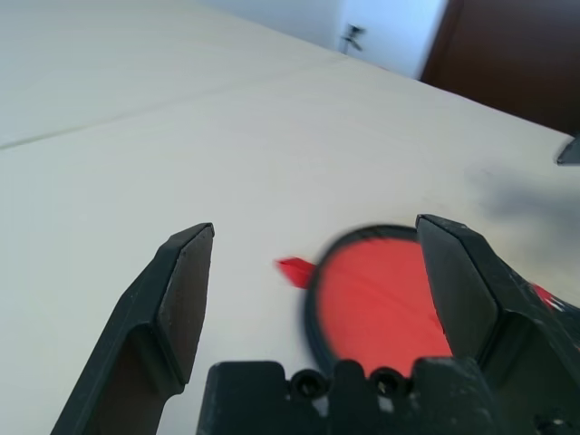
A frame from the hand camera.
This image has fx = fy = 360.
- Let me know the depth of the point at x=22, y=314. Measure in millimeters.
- approx. 226 mm
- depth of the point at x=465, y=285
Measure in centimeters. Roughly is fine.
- approx. 9 cm
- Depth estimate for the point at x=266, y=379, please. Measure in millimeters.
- approx. 64 mm
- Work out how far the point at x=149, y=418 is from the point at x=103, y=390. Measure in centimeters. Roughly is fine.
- approx. 2 cm
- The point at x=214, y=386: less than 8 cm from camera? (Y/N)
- Y
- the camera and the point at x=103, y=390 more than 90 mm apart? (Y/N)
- N
